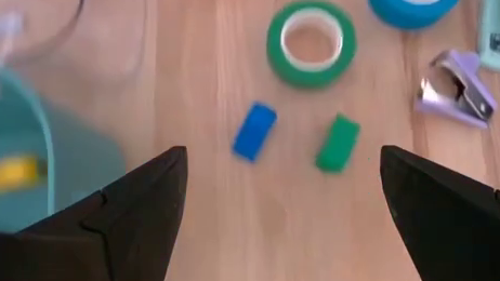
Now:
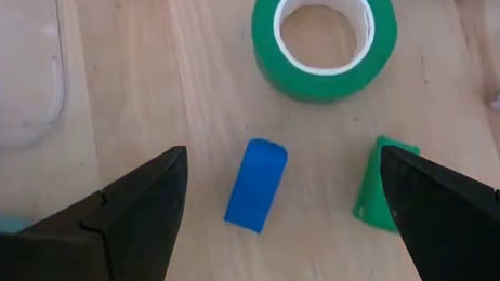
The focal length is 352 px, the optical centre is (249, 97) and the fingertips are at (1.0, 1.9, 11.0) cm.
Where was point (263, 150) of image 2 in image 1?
[262, 112]
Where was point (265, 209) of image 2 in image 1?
[257, 147]
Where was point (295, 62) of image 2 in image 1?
[291, 59]
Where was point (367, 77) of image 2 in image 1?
[333, 75]
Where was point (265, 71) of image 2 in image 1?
[271, 63]
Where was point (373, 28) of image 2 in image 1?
[341, 45]
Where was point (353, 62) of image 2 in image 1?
[327, 65]
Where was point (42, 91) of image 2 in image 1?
[125, 53]
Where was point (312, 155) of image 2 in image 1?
[292, 119]
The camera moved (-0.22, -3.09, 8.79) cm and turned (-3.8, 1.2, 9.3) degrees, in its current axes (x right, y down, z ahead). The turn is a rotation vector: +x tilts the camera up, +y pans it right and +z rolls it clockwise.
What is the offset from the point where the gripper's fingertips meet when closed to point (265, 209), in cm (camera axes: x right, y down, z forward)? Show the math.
Same point in image 1: (257, 147)
Lens distortion: small
Without the rotation = (257, 147) rotated by (3.8, -1.2, -9.3) degrees = (256, 122)
Disparity in y = 122 - 209 = -87 px
Pixels from centre = 122 - 97 = 25 px
Depth = (focal length * move down - pixels from centre * move ahead) / disparity = (352 * (-3.09) - 25 * 8.79) / (-87) = (-1087.68 - 219.75) / (-87) = -1307.43 / (-87) = 15.0 cm
Right of the camera = (x - centre x) * depth / focal length = (265 - 249) * 15.0 / 352 = 0.7 cm
Down from the camera = (y - centre y) * depth / focal length = (209 - 97) * 15.0 / 352 = 4.8 cm
Offset = (right, down, depth) - fingertips = (0.7, 4.8, 15.0) - (1.0, 1.9, 11.0) = (-0.3, 2.9, 4.0) cm
Between the fingers? no
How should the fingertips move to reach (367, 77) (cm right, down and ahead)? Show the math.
Same point in image 1: (333, 75)
Lens distortion: small
Without the rotation = (333, 75) rotated by (3.8, -1.2, -9.3) degrees = (319, 39)
Disparity in x = 319 - 367 = -48 px
Pixels from centre = 319 - 249 = 70 px
Depth = (focal length * move right - pixels from centre * move ahead) / disparity = (352 * (-0.22) - 70 * 8.79) / (-48) = (-77.44 - 615.3) / (-48) = -692.74 / (-48) = 14.4 cm
Right of the camera = (x - centre x) * depth / focal length = (367 - 249) * 14.4 / 352 = 4.8 cm
Down from the camera = (y - centre y) * depth / focal length = (77 - 97) * 14.4 / 352 = -0.8 cm
Offset = (right, down, depth) - fingertips = (4.8, -0.8, 14.4) - (1.0, 1.9, 11.0) = (3.8, -2.7, 3.4) cm
Between the fingers? no
